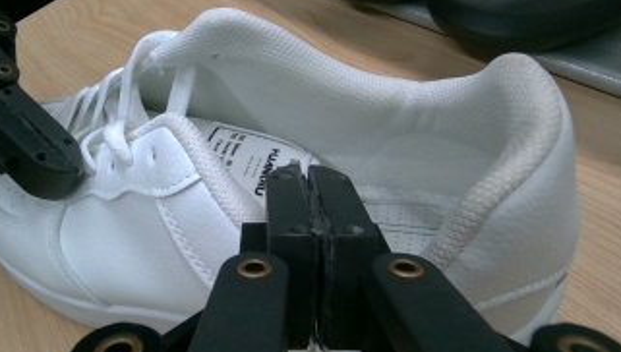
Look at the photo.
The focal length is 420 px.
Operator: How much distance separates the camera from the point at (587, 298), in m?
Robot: 0.162 metres
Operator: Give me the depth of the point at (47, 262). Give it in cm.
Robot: 15.8 centimetres
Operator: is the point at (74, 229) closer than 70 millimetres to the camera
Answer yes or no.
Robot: no
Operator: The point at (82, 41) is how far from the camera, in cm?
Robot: 36.4 centimetres
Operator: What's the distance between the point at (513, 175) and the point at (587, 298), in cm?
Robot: 10.2 centimetres
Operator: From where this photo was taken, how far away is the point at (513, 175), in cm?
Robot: 9.2 centimetres
